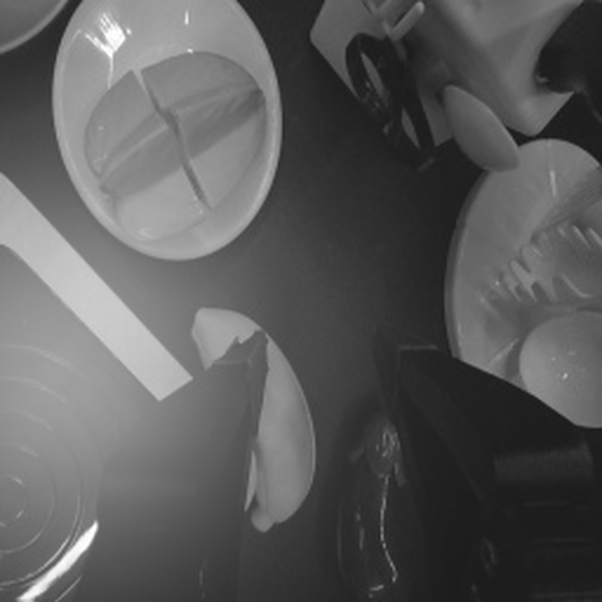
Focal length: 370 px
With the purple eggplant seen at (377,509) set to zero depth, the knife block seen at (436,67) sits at -6.1 cm.
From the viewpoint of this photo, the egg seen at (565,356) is 19.0 cm away.
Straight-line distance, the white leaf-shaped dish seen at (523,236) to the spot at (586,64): 14.5 cm.
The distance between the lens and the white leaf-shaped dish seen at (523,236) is 22.0 cm.
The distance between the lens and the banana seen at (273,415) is 16.9 cm.
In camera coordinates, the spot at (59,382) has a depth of 14.7 cm.
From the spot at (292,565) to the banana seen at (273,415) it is 8.2 cm.
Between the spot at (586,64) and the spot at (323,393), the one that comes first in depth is the spot at (586,64).
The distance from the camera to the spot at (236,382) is 10.2 cm.
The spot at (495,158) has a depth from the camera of 11.6 cm.
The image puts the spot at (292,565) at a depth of 20.6 cm.
